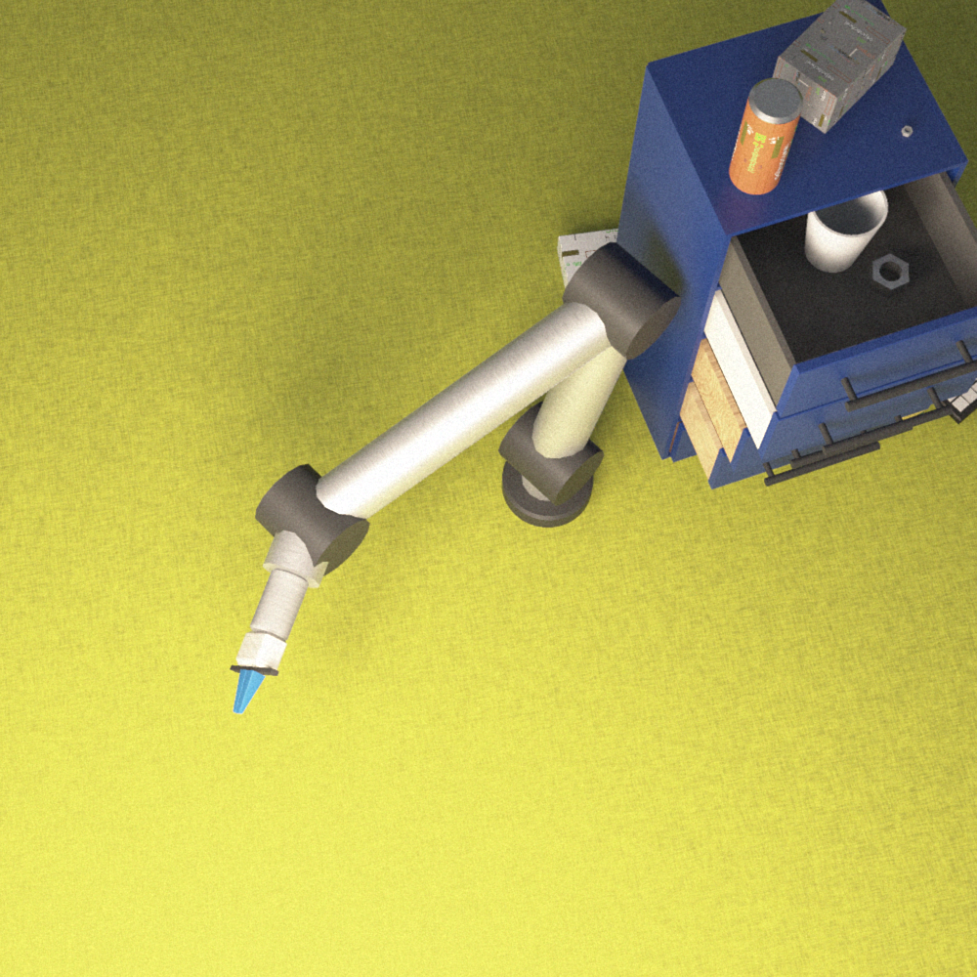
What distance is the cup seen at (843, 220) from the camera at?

Estimated at 1.85 metres.

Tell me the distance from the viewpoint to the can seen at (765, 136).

The can seen at (765, 136) sits about 1.65 metres away.

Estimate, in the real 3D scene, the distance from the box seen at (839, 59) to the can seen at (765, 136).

Somewhere around 0.16 metres.

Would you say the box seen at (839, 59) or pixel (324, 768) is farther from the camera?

Pixel (324, 768) is farther.

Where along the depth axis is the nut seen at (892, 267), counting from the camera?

1.84 metres from the camera.

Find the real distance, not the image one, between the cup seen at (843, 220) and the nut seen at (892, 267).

roughly 0.07 metres

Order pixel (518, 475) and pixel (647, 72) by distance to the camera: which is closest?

Going with pixel (647, 72).

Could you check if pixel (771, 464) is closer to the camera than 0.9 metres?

No.

